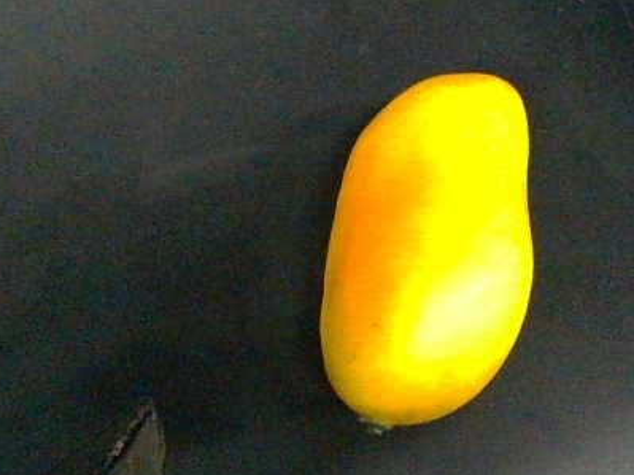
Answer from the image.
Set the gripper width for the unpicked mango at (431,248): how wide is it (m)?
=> 0.058 m.
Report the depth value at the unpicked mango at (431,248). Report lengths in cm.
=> 16.7 cm.
